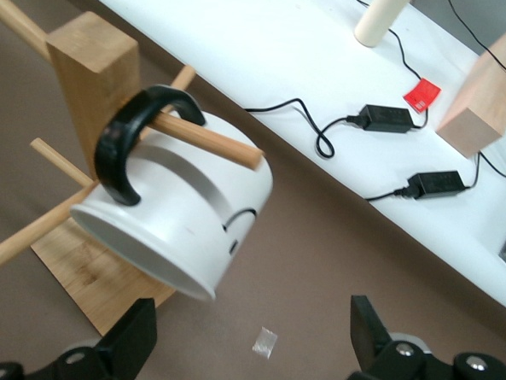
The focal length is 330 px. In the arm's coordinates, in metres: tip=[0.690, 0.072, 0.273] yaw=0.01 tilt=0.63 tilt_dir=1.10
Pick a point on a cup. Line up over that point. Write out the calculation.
Cup: at (183, 214)
Where the gripper would land: (196, 328)
Offset right in the image ≈ -0.040 m
Offset up in the image ≈ 0.040 m
Image right, in the arm's axes = (cos(yaw), sin(yaw)) = (cos(0.01), sin(0.01)) = (1.000, 0.010)
Image up, in the arm's axes = (-sin(yaw), cos(yaw)) = (-0.010, 1.000)
Move = offset right × image right + offset up × image up = -0.040 × (1.000, 0.010) + 0.040 × (-0.010, 1.000) = (-0.040, 0.040) m
New position = tip + move = (0.690, 0.072) + (-0.040, 0.040) = (0.650, 0.112) m
Length of the move = √((-0.040)² + 0.040²) = 0.057 m
Already lined up (within 0.02 m)? 0.057 ≥ 0.02, so no
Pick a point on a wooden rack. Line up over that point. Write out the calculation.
Wooden rack: at (89, 60)
Where the gripper would land: (196, 328)
Offset right in the image ≈ -0.086 m
Offset up in the image ≈ 0.090 m
Image right, in the arm's axes = (cos(yaw), sin(yaw)) = (cos(0.01), sin(0.01)) = (1.000, 0.010)
Image up, in the arm's axes = (-sin(yaw), cos(yaw)) = (-0.010, 1.000)
Move = offset right × image right + offset up × image up = -0.086 × (1.000, 0.010) + 0.090 × (-0.010, 1.000) = (-0.087, 0.089) m
New position = tip + move = (0.690, 0.072) + (-0.087, 0.089) = (0.603, 0.161) m
Length of the move = √((-0.087)² + 0.089²) = 0.124 m
Already lined up (within 0.02 m)? 0.124 ≥ 0.02, so no
